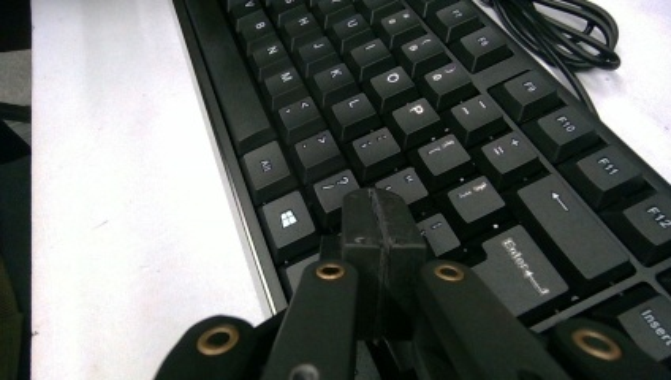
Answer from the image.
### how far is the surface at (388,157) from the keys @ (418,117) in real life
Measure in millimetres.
About 20 millimetres.

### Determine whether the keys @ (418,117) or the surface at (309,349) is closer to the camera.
The nearer one is the surface at (309,349).

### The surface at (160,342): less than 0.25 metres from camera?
yes

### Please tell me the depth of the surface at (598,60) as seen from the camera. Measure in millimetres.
Depth: 142 millimetres.

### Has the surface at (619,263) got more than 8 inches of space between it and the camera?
no

